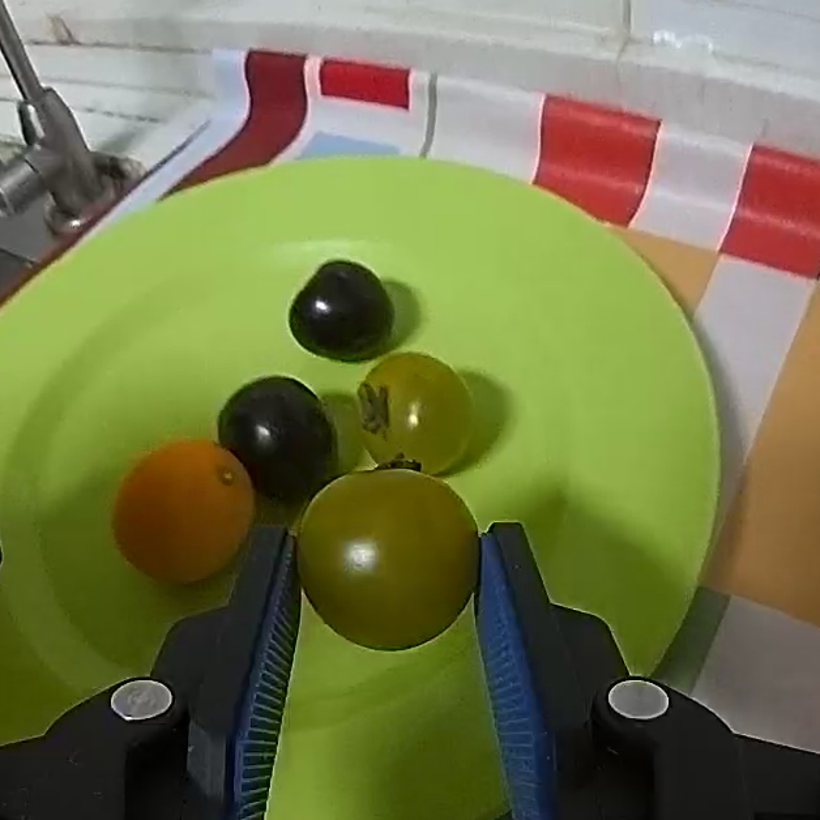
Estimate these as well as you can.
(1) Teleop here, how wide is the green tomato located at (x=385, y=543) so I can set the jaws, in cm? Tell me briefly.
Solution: 2.7 cm wide.
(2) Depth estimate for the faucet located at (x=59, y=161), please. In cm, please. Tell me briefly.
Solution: Somewhere near 32.2 cm.
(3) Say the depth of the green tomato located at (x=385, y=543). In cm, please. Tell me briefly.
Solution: 11.2 cm, roughly.
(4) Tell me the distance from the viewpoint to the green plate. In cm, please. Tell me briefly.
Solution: Approximately 24.2 cm.
